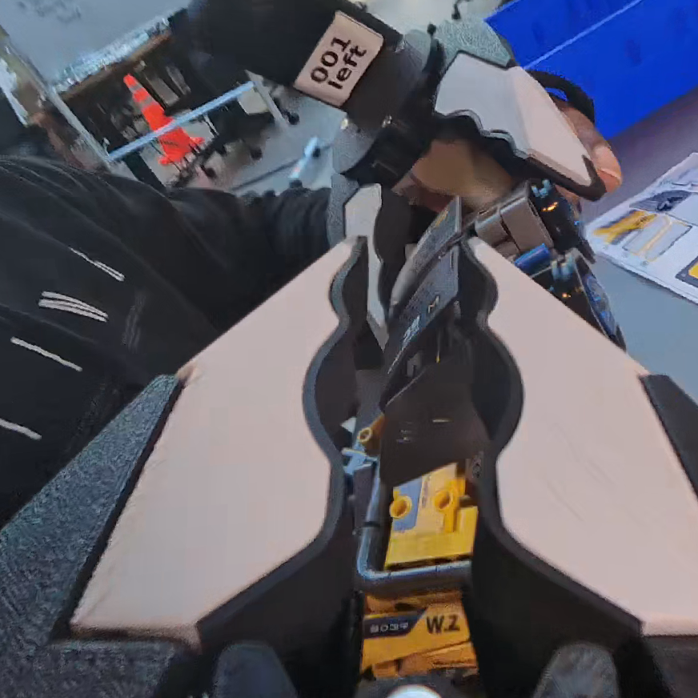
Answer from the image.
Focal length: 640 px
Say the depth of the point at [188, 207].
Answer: 48.5 cm
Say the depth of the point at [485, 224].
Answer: 17.3 cm
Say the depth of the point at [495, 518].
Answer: 7.3 cm
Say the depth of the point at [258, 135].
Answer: 434.1 cm
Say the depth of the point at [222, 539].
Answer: 7.4 cm
